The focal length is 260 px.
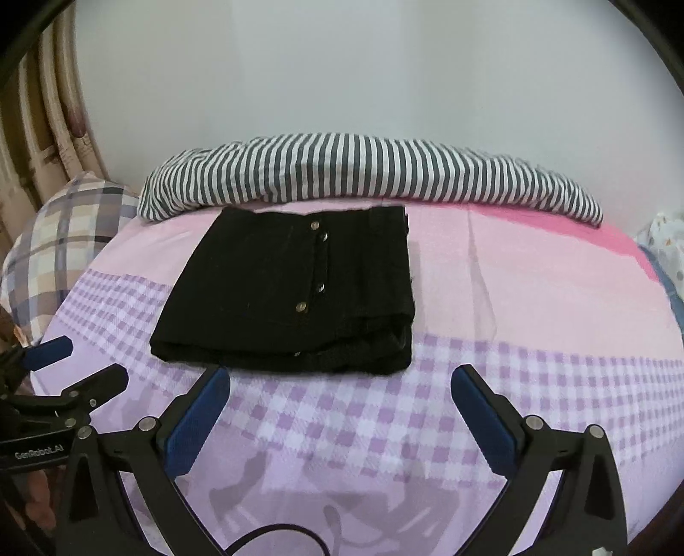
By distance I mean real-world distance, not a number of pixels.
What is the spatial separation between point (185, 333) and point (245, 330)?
0.213ft

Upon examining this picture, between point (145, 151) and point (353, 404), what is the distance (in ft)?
2.80

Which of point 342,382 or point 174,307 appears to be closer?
point 342,382

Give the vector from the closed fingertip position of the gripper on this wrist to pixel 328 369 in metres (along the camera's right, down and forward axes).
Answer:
(-0.010, 0.025, 0.068)

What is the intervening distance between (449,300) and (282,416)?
0.19 m

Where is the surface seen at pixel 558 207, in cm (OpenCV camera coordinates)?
(40.9, -15.6, 34.7)

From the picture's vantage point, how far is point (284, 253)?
28.3 centimetres

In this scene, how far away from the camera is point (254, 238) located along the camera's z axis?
0.31 meters

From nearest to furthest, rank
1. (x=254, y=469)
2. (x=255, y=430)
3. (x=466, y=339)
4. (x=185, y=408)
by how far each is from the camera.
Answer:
(x=185, y=408), (x=254, y=469), (x=255, y=430), (x=466, y=339)

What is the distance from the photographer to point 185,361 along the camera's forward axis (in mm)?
212

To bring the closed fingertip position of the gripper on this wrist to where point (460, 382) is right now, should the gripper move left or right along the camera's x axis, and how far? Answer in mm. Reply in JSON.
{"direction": "right", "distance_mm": 48}

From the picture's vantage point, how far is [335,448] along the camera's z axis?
0.538ft

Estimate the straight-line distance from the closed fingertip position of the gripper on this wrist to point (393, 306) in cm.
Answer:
8.1

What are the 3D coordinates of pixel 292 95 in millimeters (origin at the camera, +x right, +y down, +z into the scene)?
(-97, -403, 428)

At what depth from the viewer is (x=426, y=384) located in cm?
19.2

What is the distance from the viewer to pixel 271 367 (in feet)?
0.66

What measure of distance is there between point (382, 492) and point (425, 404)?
0.245 feet

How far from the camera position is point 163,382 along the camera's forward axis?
0.668ft

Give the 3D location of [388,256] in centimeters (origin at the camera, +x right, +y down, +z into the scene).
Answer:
(4.4, -3.0, 23.0)

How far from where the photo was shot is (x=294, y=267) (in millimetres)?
268

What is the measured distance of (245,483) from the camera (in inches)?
5.65

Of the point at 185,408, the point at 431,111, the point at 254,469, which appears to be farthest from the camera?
the point at 431,111

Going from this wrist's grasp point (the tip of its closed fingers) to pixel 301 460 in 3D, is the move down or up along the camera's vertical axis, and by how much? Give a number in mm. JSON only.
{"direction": "down", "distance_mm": 85}

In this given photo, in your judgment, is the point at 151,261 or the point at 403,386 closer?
the point at 403,386

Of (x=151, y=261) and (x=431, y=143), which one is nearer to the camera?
(x=151, y=261)

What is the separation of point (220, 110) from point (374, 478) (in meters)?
0.70

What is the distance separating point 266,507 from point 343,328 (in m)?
0.15
